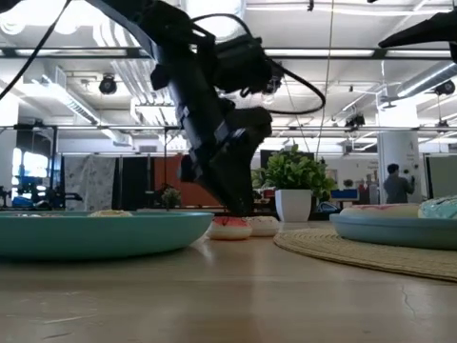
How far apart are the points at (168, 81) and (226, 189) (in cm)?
15.8
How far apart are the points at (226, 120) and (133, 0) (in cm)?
23.2
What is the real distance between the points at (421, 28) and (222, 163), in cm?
24.4
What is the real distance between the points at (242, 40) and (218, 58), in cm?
5.3
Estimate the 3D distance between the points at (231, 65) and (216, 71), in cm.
2.1
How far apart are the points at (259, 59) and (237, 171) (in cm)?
15.2
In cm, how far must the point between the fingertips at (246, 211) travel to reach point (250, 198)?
2.2
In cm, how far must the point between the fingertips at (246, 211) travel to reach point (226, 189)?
4.0
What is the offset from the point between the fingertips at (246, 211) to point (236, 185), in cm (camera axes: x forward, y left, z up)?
-2.0, 1.4, 3.3
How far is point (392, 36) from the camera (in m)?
0.325
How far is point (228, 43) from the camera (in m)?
0.419
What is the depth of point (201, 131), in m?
0.378
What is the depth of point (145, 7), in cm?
39.7
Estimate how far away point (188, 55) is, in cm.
45.6
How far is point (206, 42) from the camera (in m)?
0.386
